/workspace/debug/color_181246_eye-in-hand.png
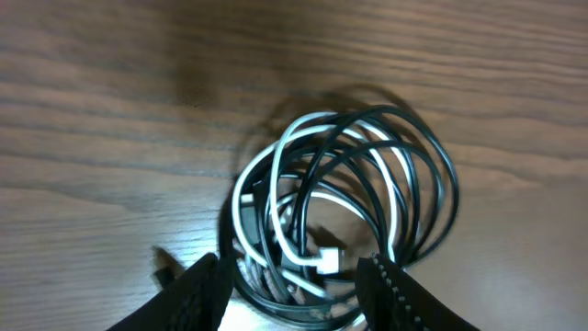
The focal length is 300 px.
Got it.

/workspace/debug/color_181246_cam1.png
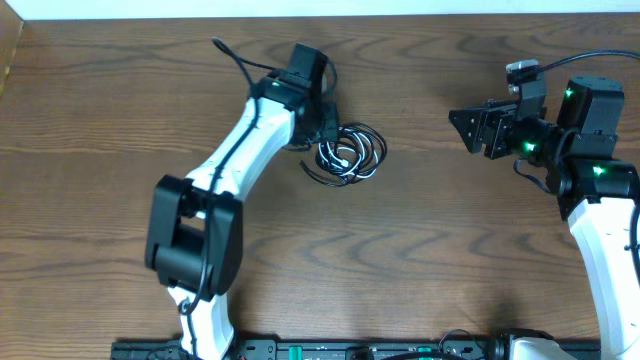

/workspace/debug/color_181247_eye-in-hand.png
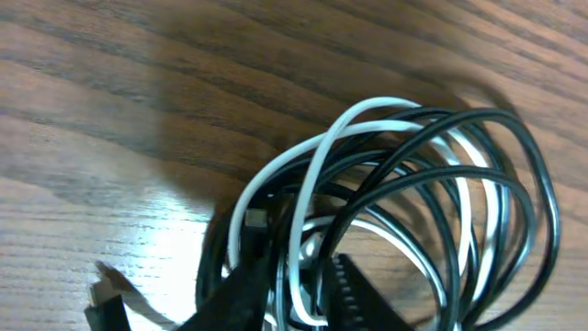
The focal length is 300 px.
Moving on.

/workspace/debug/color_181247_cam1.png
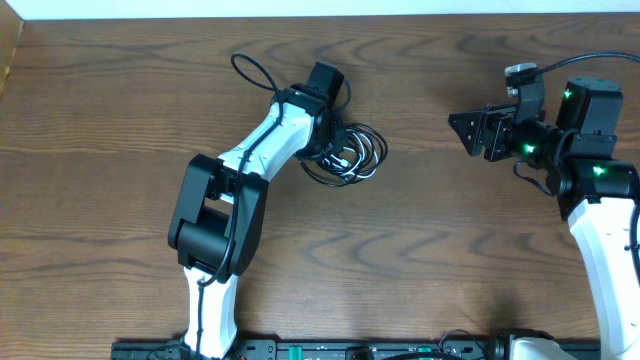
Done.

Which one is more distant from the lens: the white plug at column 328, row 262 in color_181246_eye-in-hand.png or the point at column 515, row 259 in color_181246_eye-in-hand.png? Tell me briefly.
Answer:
The point at column 515, row 259 in color_181246_eye-in-hand.png sits farther back.
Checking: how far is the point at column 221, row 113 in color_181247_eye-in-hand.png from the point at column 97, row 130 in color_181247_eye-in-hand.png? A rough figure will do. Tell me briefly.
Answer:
My estimate is 4cm.
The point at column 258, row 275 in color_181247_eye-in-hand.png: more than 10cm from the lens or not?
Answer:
nope
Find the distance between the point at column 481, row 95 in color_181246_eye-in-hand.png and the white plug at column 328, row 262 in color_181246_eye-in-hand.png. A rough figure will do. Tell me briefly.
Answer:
roughly 15cm
